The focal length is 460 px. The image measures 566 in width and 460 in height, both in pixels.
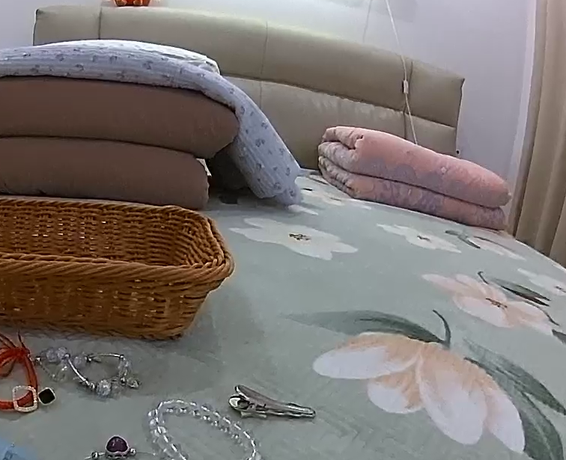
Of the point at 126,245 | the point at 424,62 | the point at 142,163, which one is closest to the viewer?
the point at 126,245

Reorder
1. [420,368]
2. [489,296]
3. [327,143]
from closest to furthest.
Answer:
[420,368]
[489,296]
[327,143]

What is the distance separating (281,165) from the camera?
88.5 centimetres

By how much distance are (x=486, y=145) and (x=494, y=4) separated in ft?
2.63

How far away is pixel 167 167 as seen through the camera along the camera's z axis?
0.78 m

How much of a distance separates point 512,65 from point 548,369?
2.28 metres

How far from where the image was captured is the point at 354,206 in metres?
1.22

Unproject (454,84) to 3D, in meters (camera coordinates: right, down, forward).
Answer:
(0.831, -0.721, 2.022)

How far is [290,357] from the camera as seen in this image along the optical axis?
1.083ft

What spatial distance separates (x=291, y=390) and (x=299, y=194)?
0.66 metres

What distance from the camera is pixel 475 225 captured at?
1499 mm

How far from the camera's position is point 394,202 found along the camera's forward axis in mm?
1423

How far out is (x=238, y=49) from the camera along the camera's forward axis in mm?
1782

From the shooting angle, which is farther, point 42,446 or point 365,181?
point 365,181

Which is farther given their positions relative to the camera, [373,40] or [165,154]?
[373,40]

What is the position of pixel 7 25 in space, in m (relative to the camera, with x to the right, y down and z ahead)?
(-1.174, -1.032, 1.714)

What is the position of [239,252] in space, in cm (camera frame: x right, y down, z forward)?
(-5.4, 2.8, 57.2)

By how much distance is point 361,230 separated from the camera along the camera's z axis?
2.959 ft

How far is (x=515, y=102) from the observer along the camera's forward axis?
2.23 metres

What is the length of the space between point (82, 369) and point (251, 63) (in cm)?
173.3

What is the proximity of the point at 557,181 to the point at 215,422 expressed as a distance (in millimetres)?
2162

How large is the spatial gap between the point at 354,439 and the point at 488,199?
1.42m

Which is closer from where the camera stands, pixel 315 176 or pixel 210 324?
pixel 210 324
